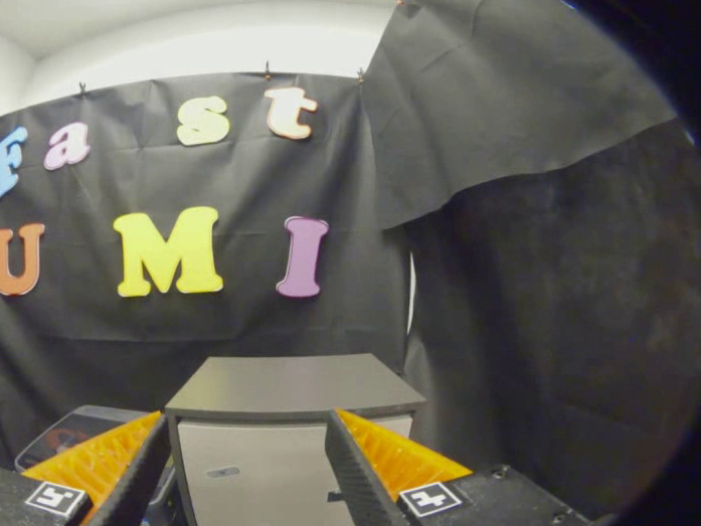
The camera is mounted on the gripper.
<question>the depth at the dark lid located at 295,386 in centimetres? Just the number.</question>
<answer>48.2</answer>
<question>the depth at the washing machine located at 275,486 in centimetres? Just the number.</question>
<answer>36.2</answer>
<question>the depth at the surface at 153,103 in centimetres? Just the number.</question>
<answer>93.8</answer>
<question>the depth at the surface at 29,311 in centimetres? Just the number.</question>
<answer>72.8</answer>
<question>the depth at the surface at 411,348 in centimetres? Just the number.</question>
<answer>100.6</answer>
<question>the depth at the surface at 442,324 in centimetres? Just the number.</question>
<answer>89.7</answer>
<question>What's the length of the vector from the washing machine located at 275,486 to the dark lid located at 295,386 in centimetres? Just the number.</question>
<answer>19.3</answer>
<question>Checking: how far is the surface at 196,55 from the surface at 411,348 in centimetres? Just the number.</question>
<answer>157.6</answer>
